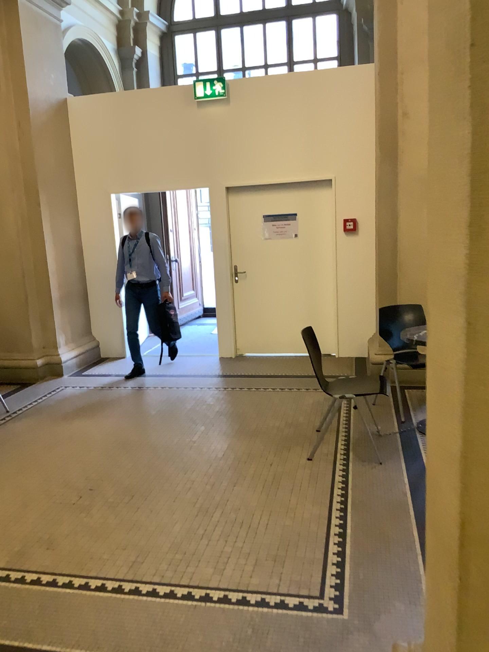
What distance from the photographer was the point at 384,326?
13.1ft

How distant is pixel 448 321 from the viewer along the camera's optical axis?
1.06 meters

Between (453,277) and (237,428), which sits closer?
(453,277)

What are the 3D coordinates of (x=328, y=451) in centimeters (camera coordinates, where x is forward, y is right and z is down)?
(365, 57, 89)

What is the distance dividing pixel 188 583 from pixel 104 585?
1.22 feet

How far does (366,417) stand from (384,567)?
4.96ft

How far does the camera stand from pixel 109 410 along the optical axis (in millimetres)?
4684

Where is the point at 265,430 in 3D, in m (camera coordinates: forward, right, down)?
(4.09, 0.16, 0.84)

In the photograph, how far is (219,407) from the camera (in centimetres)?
466

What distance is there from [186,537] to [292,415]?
1.83m

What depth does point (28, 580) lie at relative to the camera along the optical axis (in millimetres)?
2461

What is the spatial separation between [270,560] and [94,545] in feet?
2.92

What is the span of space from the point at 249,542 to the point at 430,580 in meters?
1.51

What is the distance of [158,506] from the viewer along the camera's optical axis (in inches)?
120

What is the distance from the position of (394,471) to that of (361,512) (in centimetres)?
53

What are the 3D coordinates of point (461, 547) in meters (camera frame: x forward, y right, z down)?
(1.01, 0.41, 0.43)

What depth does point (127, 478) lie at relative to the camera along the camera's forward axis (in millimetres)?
3416

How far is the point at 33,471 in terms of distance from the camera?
11.8 feet

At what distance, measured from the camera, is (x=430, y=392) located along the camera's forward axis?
1211 mm
